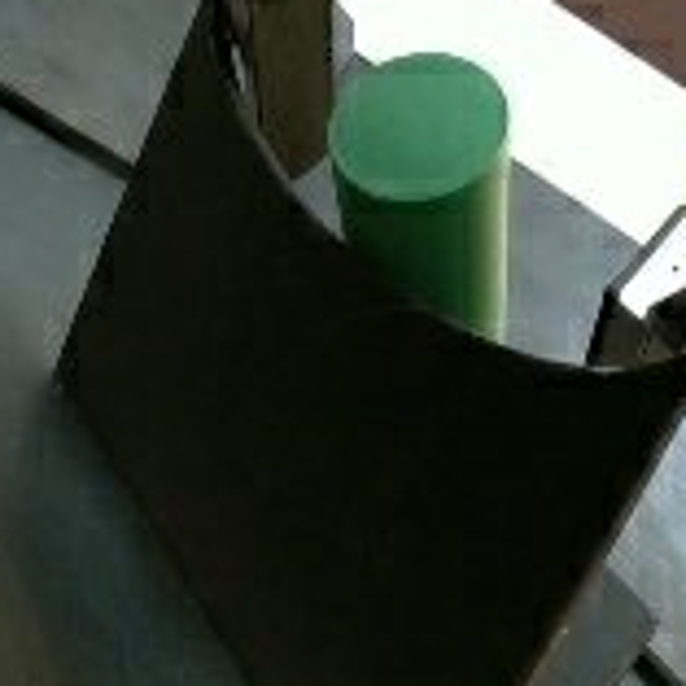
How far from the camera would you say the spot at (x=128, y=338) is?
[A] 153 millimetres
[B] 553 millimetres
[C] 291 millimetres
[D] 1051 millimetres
[A] 153 millimetres
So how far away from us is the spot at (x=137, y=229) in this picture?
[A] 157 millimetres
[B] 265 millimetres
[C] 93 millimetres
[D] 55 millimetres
[A] 157 millimetres
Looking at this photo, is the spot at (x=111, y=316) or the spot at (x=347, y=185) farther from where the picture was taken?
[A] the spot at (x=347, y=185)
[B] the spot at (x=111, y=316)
[B] the spot at (x=111, y=316)
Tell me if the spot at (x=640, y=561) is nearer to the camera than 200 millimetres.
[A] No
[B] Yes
[A] No
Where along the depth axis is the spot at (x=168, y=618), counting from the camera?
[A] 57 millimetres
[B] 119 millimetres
[B] 119 millimetres
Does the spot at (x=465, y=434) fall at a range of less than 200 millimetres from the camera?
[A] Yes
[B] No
[A] Yes
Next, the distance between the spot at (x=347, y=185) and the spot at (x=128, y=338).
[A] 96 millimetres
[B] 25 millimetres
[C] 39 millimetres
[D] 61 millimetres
[D] 61 millimetres
